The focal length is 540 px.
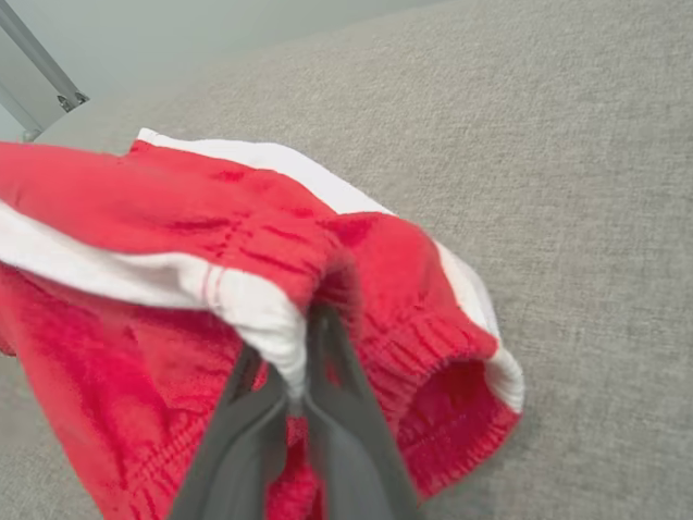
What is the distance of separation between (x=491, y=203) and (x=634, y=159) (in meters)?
0.05

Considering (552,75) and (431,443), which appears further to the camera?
(552,75)

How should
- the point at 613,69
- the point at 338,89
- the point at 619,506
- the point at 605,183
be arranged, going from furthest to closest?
the point at 338,89, the point at 613,69, the point at 605,183, the point at 619,506

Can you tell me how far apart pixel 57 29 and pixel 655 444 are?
1.08 meters

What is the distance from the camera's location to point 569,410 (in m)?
0.14

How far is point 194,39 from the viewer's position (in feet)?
2.66

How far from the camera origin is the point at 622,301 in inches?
6.14

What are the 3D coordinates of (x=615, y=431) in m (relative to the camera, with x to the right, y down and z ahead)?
(0.064, 0.042, 0.136)

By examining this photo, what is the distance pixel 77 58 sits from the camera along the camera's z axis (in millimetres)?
949

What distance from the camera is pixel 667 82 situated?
0.20m

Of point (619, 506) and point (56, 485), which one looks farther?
point (56, 485)

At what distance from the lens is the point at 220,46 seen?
79.9cm

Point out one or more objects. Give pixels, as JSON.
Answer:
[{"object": "garment", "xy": [147, 247]}]

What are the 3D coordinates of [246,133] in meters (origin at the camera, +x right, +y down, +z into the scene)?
(-0.060, -0.075, 0.317)

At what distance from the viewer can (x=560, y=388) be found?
148 mm

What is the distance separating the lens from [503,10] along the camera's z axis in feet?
0.95

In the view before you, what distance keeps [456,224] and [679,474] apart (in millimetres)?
101

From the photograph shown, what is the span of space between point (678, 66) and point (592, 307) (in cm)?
10.8
